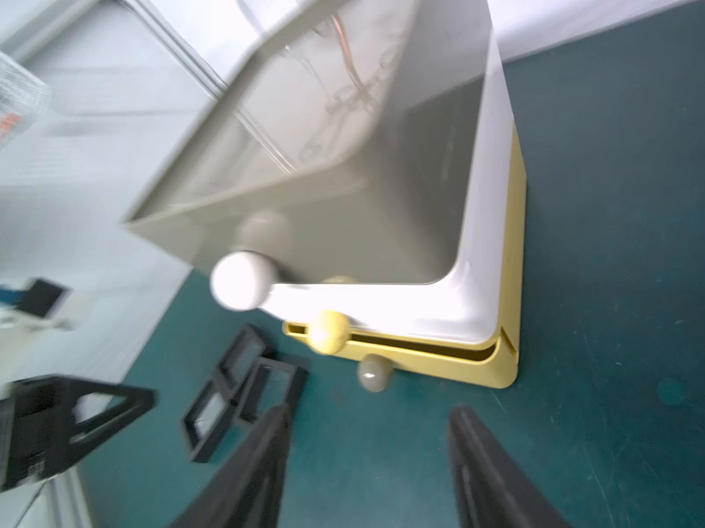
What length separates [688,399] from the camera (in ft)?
0.567

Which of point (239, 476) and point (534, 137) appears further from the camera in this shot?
point (534, 137)

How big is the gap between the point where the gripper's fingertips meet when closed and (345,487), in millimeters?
197

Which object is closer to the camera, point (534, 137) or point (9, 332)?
point (9, 332)

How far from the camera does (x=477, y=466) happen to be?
7.7 cm

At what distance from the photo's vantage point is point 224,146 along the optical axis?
0.695ft

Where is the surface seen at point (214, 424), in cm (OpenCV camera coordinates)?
(-16.1, 17.5, 34.8)

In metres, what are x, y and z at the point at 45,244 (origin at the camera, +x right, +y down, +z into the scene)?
(-0.533, -0.032, 0.517)

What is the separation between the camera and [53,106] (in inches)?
20.10

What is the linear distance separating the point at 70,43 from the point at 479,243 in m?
0.753

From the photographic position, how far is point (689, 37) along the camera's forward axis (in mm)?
287

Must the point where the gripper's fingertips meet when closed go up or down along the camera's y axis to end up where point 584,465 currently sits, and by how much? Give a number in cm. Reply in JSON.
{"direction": "down", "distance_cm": 6.6}

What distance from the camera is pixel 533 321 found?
236 mm

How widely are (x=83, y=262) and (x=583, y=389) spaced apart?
0.749m

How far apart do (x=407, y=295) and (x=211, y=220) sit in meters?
0.096

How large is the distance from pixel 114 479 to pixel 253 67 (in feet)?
1.730

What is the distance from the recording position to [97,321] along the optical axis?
0.574 metres

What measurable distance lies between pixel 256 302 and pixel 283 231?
4.1 cm

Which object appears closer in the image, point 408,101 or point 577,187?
point 408,101

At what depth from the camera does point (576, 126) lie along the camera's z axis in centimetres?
30.5

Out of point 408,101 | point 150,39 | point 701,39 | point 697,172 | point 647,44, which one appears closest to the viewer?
point 408,101

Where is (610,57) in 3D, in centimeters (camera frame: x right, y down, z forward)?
(29.0, -21.6, 32.8)

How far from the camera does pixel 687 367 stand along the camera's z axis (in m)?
0.179

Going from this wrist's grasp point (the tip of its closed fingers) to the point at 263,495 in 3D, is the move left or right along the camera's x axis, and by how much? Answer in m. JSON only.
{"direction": "left", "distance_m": 0.025}

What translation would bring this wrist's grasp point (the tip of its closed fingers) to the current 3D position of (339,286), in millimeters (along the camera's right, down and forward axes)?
(-12, -39, 63)

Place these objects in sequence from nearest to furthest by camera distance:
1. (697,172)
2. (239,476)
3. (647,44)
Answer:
(239,476)
(697,172)
(647,44)

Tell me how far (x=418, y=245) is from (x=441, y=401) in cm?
17.8
